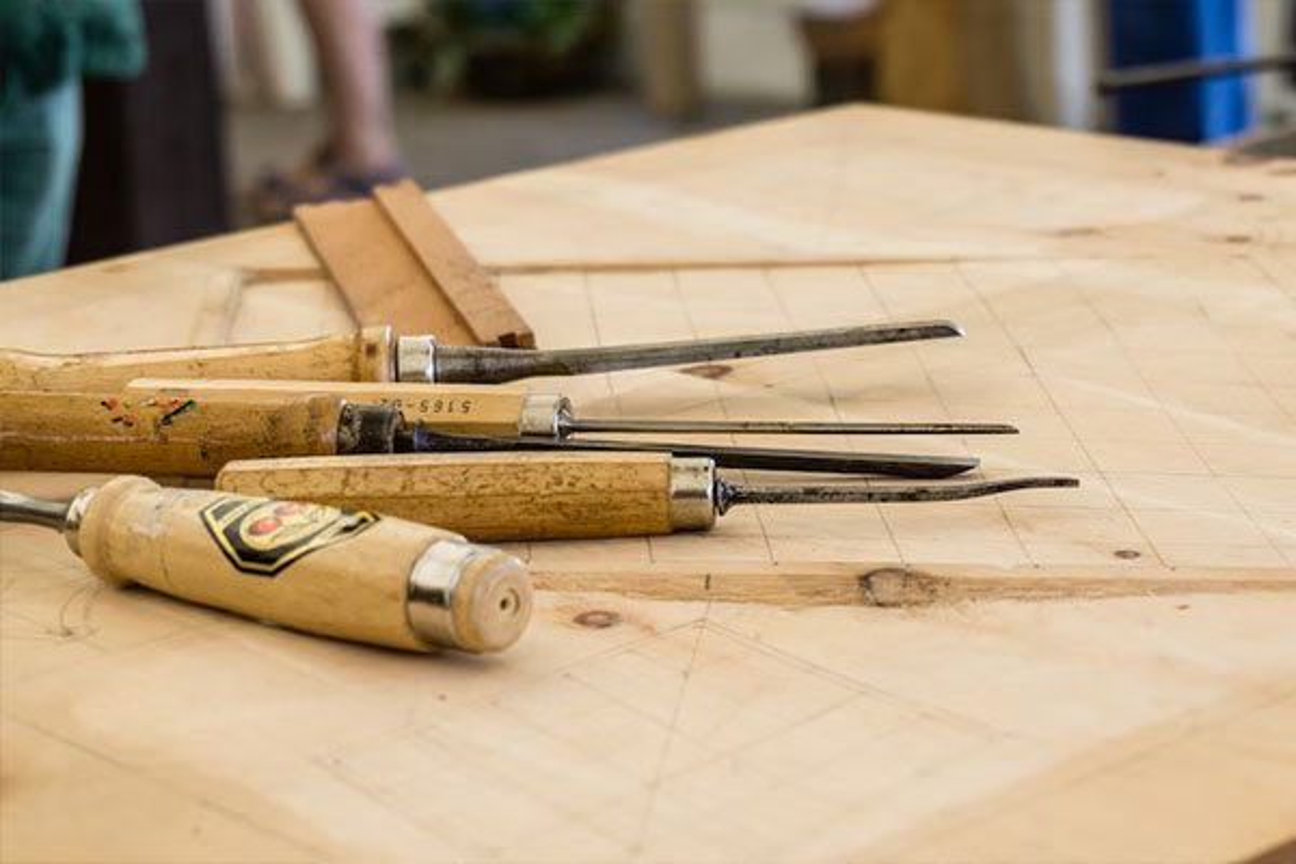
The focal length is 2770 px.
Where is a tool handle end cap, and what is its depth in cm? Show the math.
Position in the image: (491, 603)
Endpoints: (478, 651), (506, 554)
Span in pixels = sqrt((506 - 478)^2 + (651 - 554)^2) = 101 px
Physical span: about 2.3 cm
Depth = focal length * physical span / span in pixels = 2770 * 2.3 / 101 = 63.1 cm
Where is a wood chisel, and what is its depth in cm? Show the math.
Position in the image: (528, 411)
Endpoints: (132, 385), (1014, 430)
Span in pixels = sqrt((1014 - 132)^2 + (430 - 385)^2) = 883 px
Physical span: about 23.2 cm
Depth = focal length * physical span / span in pixels = 2770 * 23.2 / 883 = 72.8 cm
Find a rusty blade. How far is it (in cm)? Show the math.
Position in the image: (711, 452)
Endpoints: (396, 439), (975, 465)
Span in pixels = sqrt((975 - 396)^2 + (465 - 439)^2) = 580 px
Physical span: about 14.9 cm
Depth = focal length * physical span / span in pixels = 2770 * 14.9 / 580 = 71.2 cm
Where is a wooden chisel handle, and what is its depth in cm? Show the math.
Position in the image: (502, 489)
Endpoints: (217, 480), (713, 502)
Span in pixels = sqrt((713 - 217)^2 + (502 - 480)^2) = 496 px
Physical span: about 12.3 cm
Depth = focal length * physical span / span in pixels = 2770 * 12.3 / 496 = 68.7 cm
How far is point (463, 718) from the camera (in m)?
0.61
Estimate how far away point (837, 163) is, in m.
1.09
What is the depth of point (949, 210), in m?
1.01
